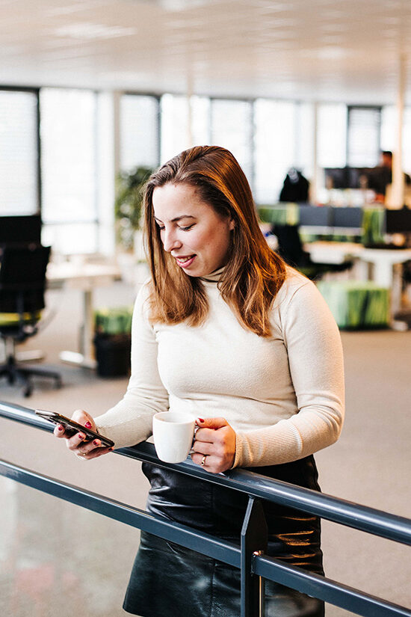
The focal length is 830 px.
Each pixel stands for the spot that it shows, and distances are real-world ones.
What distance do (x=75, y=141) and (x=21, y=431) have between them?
8431 millimetres

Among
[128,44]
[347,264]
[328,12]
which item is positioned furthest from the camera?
[347,264]

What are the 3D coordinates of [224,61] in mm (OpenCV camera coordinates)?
(222, -2868, 9656)

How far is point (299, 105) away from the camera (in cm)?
1502

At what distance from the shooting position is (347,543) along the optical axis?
329cm

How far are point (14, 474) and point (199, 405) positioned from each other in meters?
0.41

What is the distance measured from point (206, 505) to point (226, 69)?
9.47 meters

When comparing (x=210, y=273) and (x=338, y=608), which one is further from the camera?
(x=210, y=273)

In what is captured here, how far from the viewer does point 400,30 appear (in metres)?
7.47

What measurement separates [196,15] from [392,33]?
203 centimetres

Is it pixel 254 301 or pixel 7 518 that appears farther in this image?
pixel 7 518

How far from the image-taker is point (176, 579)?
5.14 feet

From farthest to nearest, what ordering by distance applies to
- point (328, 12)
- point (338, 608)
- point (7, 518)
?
1. point (328, 12)
2. point (7, 518)
3. point (338, 608)

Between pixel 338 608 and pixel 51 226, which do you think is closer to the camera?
pixel 338 608

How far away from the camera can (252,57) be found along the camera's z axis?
9344 mm

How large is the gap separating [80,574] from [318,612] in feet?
4.68

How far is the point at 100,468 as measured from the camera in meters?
4.16

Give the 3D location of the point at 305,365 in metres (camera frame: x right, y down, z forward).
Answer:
(0.18, 0.10, 1.50)

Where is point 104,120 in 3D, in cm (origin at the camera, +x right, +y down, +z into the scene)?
(-155, -287, 1273)

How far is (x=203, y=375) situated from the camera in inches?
62.1

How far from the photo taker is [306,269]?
9742mm

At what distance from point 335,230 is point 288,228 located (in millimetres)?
1738

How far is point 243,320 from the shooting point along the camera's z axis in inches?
61.1
